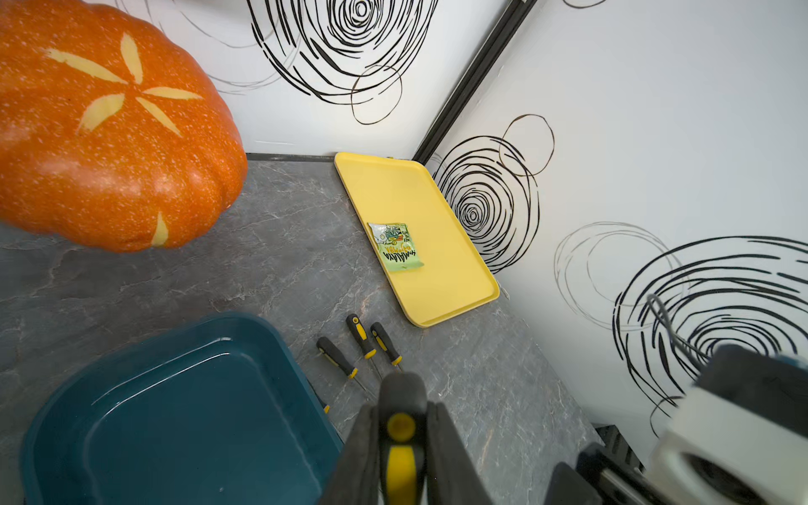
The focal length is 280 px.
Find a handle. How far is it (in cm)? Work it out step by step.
Position in the image: (354, 325)
Opposite edges: (349, 315), (371, 357)
Apparent span = sqrt((371 - 349)**2 + (357 - 315)**2) = 47 px
Physical span ~ 6.2 cm
Distance from the camera = focal length * physical span / apparent span = 280 * 6.2 / 47 = 36.9 cm
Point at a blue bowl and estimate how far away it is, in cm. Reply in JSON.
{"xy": [189, 419], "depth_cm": 26.2}
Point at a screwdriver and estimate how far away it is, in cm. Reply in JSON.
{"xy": [326, 346], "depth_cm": 35.3}
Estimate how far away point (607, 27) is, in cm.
48.5
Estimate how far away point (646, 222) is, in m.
0.492
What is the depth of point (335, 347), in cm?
35.8
